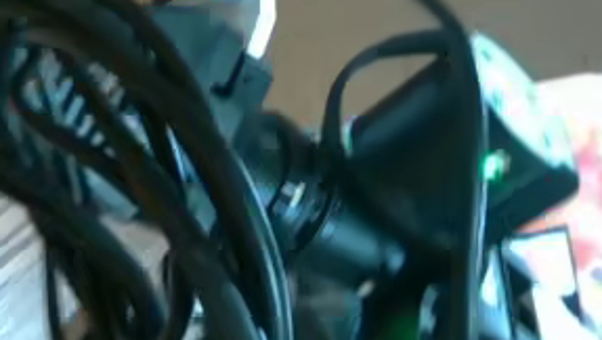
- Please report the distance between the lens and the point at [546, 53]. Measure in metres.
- 0.829 metres
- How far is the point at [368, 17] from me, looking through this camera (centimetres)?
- 85.3 centimetres
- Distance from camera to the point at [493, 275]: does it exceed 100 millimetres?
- Yes
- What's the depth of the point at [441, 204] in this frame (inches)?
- 9.9 inches
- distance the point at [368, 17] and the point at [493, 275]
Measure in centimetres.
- 58.8 centimetres
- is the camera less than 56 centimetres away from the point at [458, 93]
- Yes
